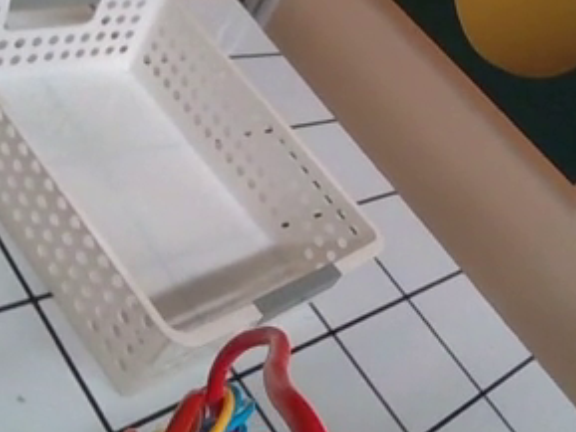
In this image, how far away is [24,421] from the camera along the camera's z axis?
0.441 meters

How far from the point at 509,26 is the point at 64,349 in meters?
0.497

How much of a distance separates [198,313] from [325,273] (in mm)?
98

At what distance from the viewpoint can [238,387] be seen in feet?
1.716

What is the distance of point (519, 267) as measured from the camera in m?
0.772

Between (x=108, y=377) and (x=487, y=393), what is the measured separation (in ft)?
1.046

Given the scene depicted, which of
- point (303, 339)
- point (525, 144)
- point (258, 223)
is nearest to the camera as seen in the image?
point (303, 339)

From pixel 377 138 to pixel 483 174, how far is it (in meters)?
0.128

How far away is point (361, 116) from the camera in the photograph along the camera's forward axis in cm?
85.7

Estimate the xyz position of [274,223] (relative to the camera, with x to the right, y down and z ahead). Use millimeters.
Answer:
(-11, 6, 631)

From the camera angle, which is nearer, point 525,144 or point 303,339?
point 303,339

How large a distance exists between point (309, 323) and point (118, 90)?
25.3cm

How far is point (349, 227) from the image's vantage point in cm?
58.5

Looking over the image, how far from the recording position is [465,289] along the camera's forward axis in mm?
723

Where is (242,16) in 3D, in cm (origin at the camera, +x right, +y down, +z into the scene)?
(-4.9, -21.7, 85.3)

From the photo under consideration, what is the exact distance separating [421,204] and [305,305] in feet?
0.868

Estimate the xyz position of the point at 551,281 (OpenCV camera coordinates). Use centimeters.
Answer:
(25.3, 6.3, 75.1)

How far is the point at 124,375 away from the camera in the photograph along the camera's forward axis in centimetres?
46.9

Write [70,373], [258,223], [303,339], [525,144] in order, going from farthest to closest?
1. [525,144]
2. [258,223]
3. [303,339]
4. [70,373]

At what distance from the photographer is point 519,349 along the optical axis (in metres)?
0.702

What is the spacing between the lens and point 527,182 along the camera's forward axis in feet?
2.455

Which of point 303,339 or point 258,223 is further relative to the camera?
point 258,223
